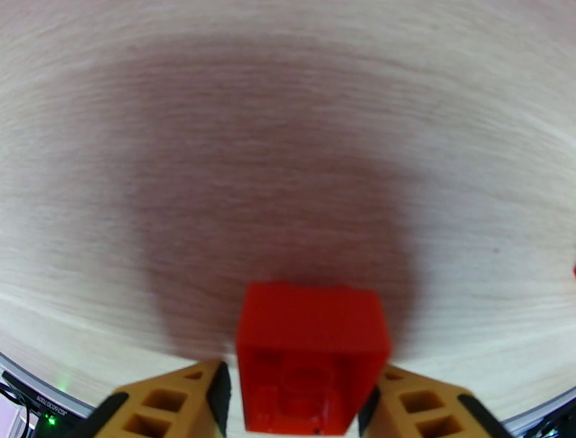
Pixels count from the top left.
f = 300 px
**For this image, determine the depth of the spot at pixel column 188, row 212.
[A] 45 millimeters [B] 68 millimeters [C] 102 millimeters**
B

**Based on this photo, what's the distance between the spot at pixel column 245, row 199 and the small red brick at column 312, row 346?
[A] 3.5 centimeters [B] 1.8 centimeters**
A

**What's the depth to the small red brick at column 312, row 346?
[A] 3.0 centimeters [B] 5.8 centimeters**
B

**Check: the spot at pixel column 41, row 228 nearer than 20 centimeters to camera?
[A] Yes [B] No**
A

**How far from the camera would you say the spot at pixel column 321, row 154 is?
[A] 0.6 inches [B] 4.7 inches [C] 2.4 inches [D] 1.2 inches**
C

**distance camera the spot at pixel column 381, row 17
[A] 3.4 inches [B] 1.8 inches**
B

